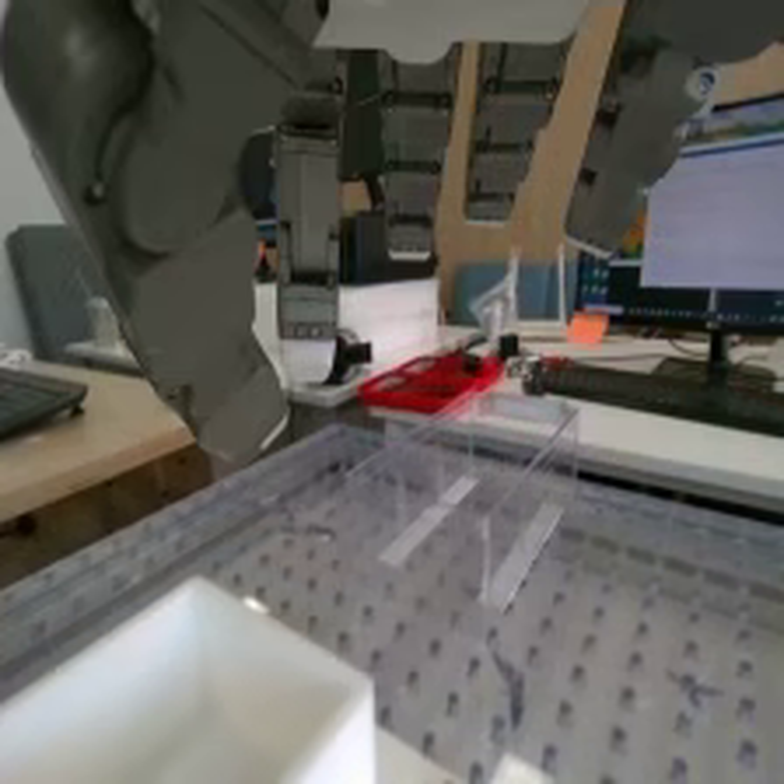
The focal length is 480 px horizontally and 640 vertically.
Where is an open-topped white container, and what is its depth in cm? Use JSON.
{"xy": [197, 687], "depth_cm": 22.4}
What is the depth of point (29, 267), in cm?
193.9
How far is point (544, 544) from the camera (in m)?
0.360
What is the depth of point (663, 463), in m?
0.662
